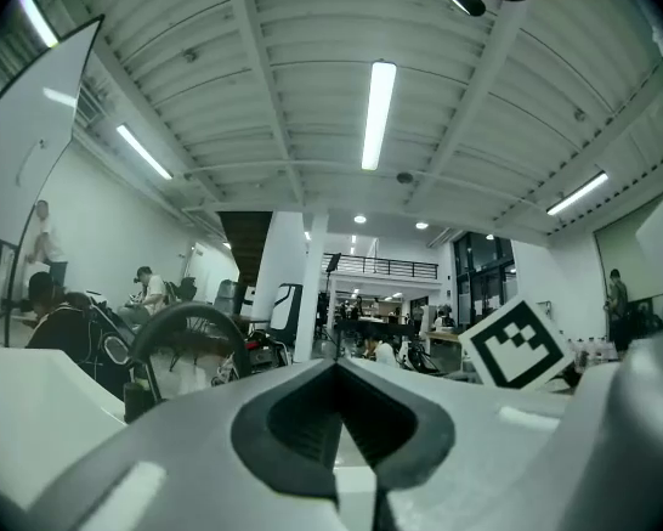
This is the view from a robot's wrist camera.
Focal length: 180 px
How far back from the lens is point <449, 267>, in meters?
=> 5.94
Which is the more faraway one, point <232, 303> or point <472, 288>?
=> point <472, 288>
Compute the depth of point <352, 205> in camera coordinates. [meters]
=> 3.00
